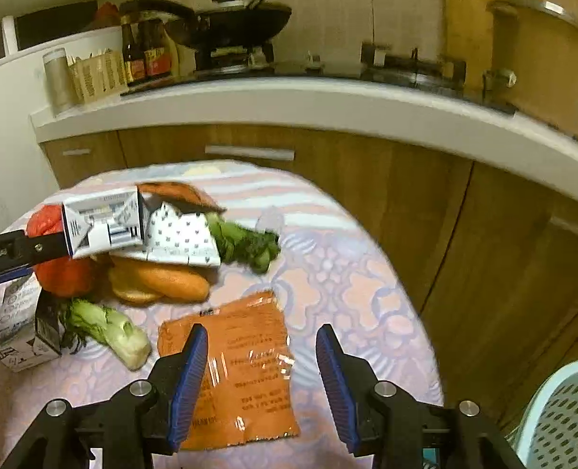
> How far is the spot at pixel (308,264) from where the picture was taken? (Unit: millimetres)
Around 231 mm.
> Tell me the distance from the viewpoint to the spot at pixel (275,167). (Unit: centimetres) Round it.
Around 41 cm.
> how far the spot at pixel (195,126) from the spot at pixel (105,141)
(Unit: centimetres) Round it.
Around 25 cm.
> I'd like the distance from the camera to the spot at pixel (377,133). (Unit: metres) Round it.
Around 0.32 m.
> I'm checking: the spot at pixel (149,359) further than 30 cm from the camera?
No.
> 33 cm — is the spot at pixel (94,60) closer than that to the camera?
No.
